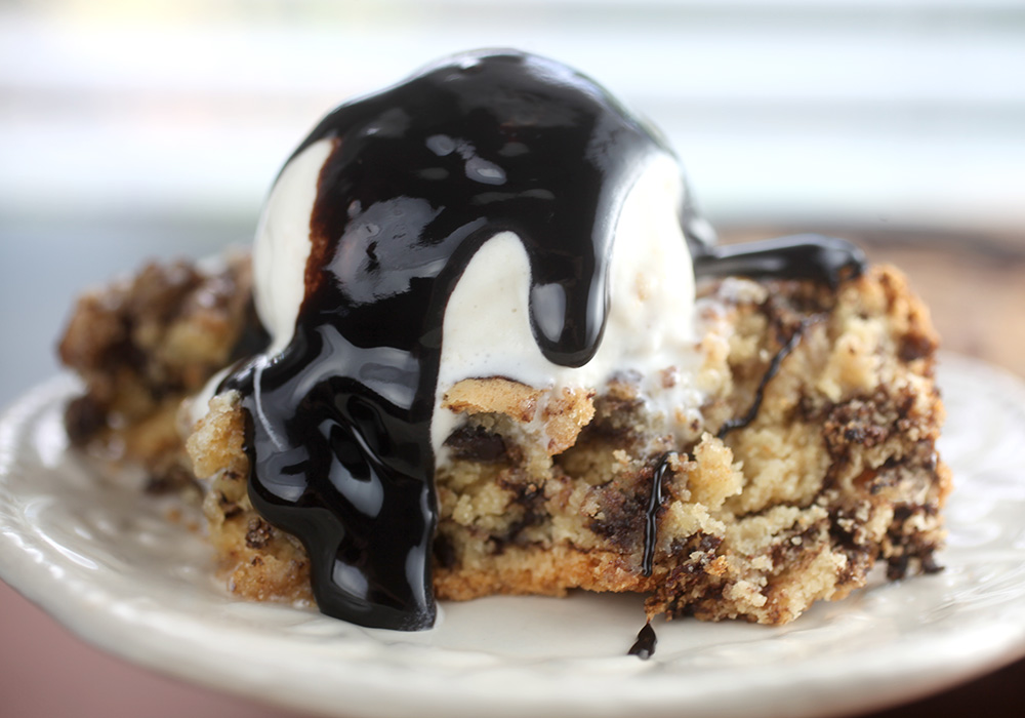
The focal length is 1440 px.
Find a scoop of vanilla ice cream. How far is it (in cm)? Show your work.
Pixel: (505, 296)
Opposite edges: (253, 263), (693, 318)
Size in the image = √((693 - 253)² + (318 - 263)²) = 443 px
Physical size ≈ 5.2 cm
Distance = focal length × physical size / size in the image = 1440 × 5.2 / 443 = 16.9 cm
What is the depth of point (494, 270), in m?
0.162
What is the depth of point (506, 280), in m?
0.163
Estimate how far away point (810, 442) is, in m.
0.169
